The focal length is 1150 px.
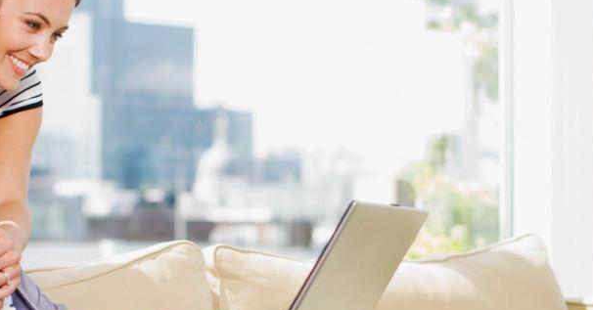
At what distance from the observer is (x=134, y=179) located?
3.63 m

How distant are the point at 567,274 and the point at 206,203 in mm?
1235

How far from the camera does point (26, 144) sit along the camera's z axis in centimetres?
217

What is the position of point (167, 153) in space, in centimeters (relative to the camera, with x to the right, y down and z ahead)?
(-41, -1, 371)

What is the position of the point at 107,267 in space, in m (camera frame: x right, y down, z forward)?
(-0.39, 0.23, 2.39)

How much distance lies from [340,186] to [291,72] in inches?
17.5

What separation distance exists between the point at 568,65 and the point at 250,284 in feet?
6.11

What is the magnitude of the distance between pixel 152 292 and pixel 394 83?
74.2 inches

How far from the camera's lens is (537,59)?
3973mm

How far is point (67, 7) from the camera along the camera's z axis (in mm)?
2018

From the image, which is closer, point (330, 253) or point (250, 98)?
point (330, 253)

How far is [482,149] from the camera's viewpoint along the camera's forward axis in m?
4.10

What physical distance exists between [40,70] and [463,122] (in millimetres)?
1517

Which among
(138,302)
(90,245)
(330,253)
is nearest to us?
(330,253)

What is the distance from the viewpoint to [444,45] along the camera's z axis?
4107mm

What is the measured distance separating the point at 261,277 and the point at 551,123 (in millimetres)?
1716

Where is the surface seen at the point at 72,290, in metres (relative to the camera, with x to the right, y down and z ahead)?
(-0.45, 0.27, 2.30)

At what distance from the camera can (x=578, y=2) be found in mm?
3972

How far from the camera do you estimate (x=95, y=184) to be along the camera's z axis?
354cm

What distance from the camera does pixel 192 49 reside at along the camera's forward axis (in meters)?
3.77

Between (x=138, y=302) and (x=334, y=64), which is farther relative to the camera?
(x=334, y=64)

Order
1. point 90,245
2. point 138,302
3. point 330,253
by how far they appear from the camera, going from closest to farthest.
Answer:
point 330,253 → point 138,302 → point 90,245

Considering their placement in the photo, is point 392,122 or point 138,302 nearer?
point 138,302
